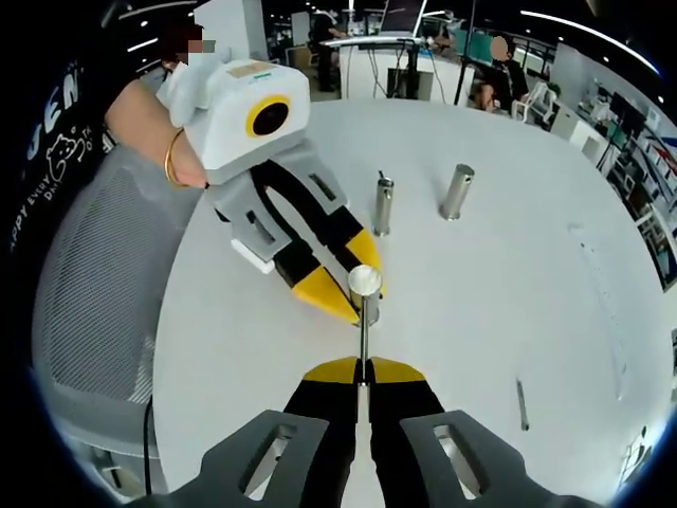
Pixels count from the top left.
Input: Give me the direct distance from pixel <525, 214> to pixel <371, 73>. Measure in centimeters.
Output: 186.8
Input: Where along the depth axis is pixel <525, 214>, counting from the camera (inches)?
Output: 9.4
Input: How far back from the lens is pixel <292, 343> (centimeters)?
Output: 16.7
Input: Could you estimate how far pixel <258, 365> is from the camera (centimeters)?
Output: 15.6
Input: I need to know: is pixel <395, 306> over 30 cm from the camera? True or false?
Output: false
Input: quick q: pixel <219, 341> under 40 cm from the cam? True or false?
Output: true
